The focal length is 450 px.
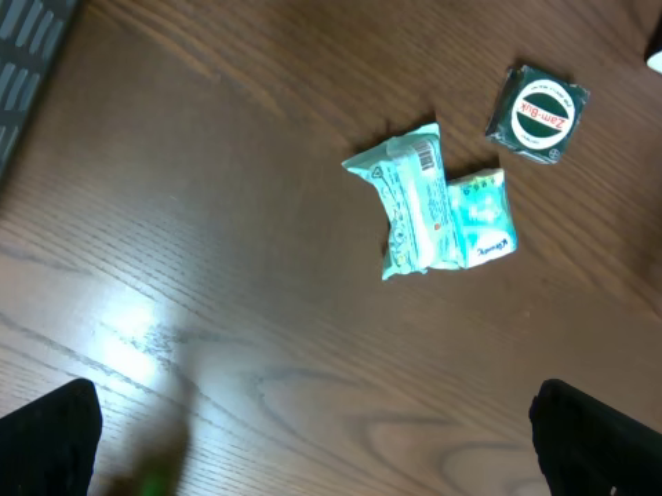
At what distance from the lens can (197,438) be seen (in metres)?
0.391

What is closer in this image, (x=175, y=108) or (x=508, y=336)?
(x=175, y=108)

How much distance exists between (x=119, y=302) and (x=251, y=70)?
0.212 meters

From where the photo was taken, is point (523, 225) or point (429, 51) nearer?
point (429, 51)

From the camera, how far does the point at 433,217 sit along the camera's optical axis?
0.365 meters

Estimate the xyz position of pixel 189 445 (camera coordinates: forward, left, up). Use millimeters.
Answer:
(390, 126, -176)

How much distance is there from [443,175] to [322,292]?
5.55 inches

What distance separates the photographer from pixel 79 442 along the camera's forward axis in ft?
0.278

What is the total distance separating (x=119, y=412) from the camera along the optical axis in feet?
1.215

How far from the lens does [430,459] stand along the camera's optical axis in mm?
451

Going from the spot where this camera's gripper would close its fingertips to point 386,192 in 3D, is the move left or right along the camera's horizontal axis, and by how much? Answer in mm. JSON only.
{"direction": "right", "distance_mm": 48}

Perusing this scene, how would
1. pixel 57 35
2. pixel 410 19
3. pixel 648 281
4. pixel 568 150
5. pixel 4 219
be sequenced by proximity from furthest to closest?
pixel 648 281 > pixel 568 150 > pixel 410 19 > pixel 4 219 > pixel 57 35

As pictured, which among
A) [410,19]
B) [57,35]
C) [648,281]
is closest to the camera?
[57,35]

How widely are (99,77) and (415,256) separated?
276mm

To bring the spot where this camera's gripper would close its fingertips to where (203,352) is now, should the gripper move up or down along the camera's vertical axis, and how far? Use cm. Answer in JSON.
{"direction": "down", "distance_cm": 5.5}

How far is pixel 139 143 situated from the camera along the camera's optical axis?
335mm

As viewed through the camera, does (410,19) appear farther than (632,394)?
No

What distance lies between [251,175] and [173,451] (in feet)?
0.826

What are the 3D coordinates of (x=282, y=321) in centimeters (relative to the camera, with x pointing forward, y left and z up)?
(38.8, 4.3, -6.4)

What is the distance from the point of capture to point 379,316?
1.338 feet

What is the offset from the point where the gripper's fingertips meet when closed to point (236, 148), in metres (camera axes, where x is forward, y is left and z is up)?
(0.256, 0.070, 0.113)

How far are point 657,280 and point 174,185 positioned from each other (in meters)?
0.482

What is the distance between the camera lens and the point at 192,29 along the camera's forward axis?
32.8 cm

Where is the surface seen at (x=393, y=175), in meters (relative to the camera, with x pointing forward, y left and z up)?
(0.348, -0.048, 0.056)

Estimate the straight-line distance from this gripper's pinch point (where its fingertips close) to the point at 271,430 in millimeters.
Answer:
341

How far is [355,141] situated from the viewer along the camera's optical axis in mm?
372

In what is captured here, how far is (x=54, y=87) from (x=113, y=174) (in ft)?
0.238
